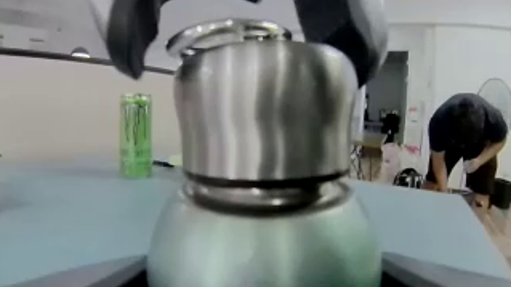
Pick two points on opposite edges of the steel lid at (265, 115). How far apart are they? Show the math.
Physical size ≈ 4.0 cm
Opposite edges: (265, 39), (265, 188)
Apparent size = 188 - 39 = 149 px
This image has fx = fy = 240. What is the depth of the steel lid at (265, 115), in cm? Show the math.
Depth = focal length · physical size / apparent size = 240 · 4.0 / 149 = 6.4 cm
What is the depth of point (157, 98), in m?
0.773
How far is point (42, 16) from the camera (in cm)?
421.8
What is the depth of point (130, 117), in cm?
38.5
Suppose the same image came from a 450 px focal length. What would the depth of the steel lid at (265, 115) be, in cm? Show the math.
Depth = focal length · physical size / apparent size = 450 · 4.0 / 149 = 12.1 cm
